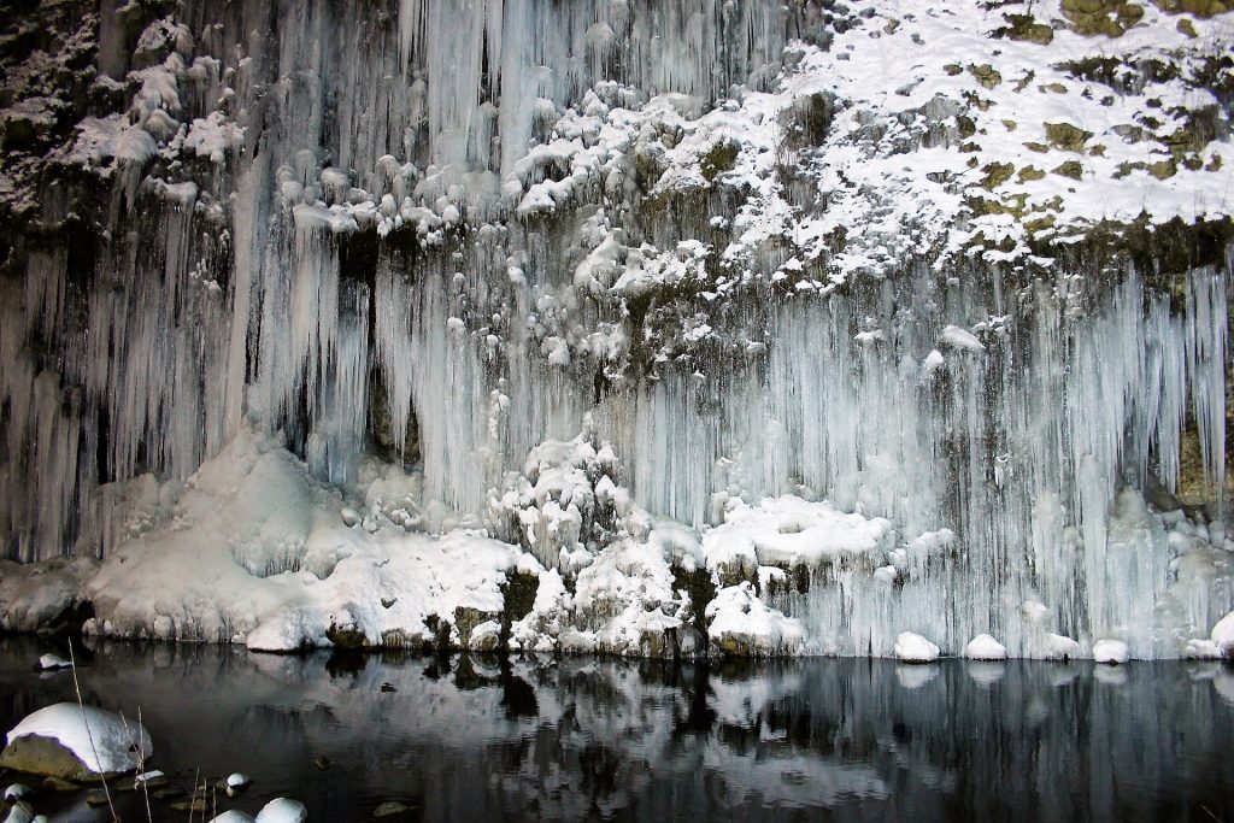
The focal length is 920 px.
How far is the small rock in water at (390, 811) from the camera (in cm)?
690.6
